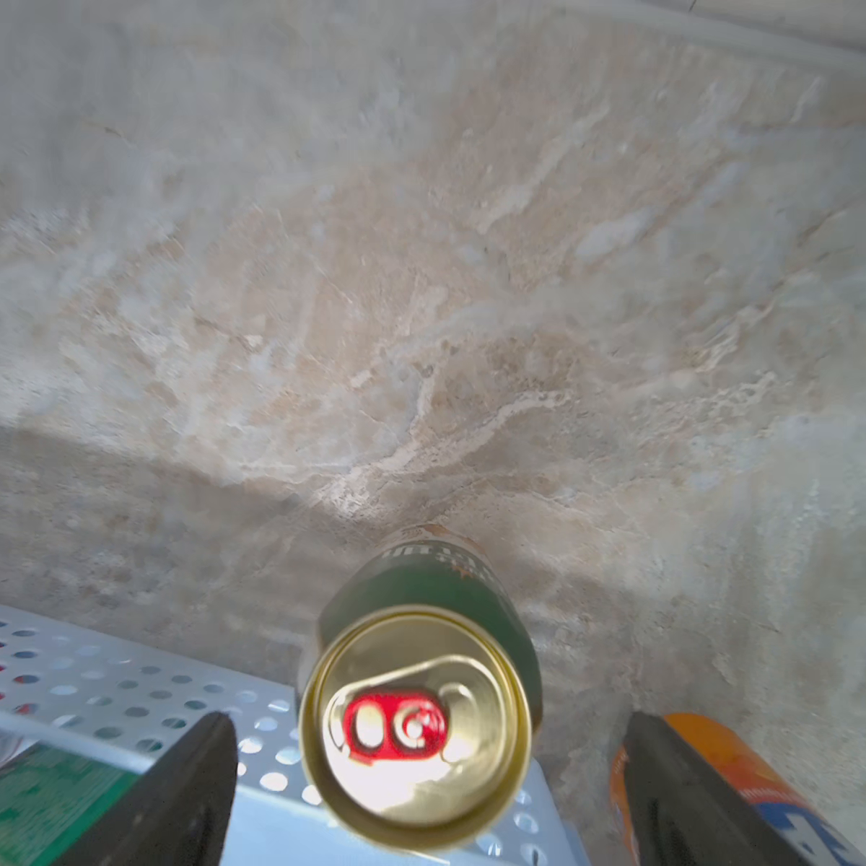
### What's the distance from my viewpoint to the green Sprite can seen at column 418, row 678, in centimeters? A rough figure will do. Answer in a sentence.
Relative to the camera, the green Sprite can seen at column 418, row 678 sits at a depth of 11 cm.

